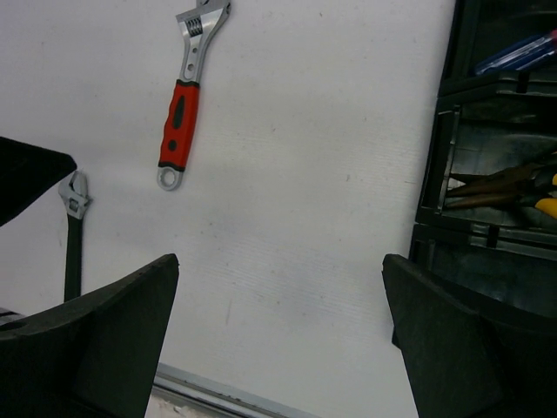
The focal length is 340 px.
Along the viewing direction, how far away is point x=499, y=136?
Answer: Roughly 32.8 centimetres.
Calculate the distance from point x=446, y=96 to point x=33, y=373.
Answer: Roughly 34.2 centimetres.
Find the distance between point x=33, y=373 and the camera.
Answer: Roughly 6.4 centimetres.
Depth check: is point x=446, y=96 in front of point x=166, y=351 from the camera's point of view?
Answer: Yes.
